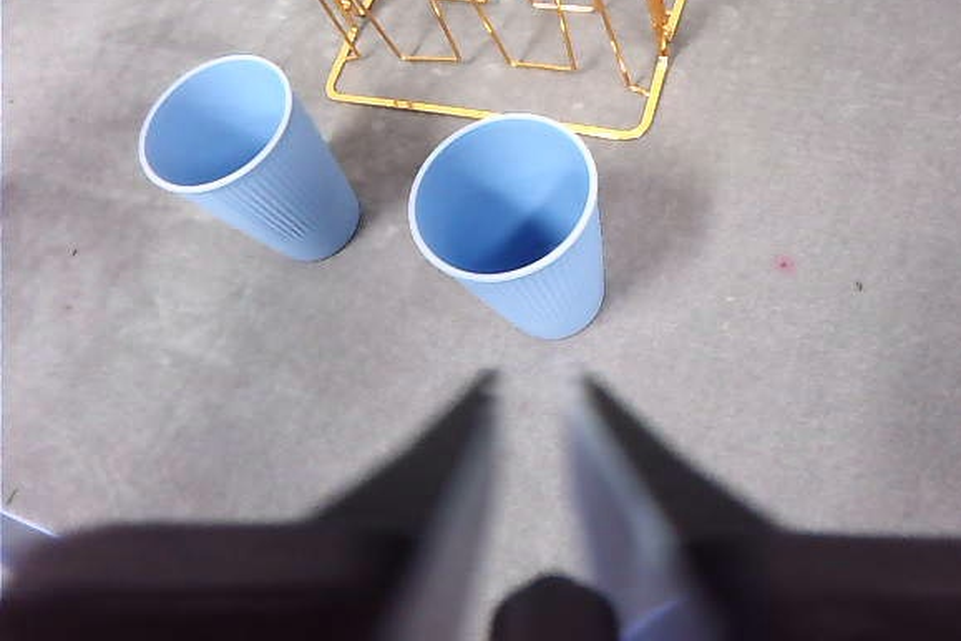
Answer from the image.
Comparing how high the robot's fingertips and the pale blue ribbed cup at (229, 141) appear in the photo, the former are lower.
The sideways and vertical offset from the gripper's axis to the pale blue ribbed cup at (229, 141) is 7.1 in to the left and 1.2 in down.
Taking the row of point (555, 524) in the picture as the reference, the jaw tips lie above it.
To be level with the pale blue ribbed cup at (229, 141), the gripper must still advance 12.4 in.
